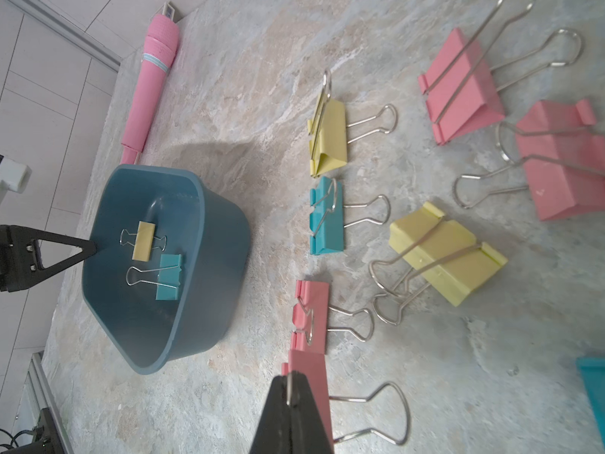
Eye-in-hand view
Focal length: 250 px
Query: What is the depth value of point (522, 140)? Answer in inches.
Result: The camera is 5.6 inches from point (522, 140).
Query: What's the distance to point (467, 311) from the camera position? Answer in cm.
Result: Depth: 14.5 centimetres.
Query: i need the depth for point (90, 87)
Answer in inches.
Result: Around 25.8 inches.
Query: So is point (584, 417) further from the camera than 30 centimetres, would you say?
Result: No.
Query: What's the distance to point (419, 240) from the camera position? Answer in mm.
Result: It's about 144 millimetres away.
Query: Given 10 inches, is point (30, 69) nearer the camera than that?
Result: No.
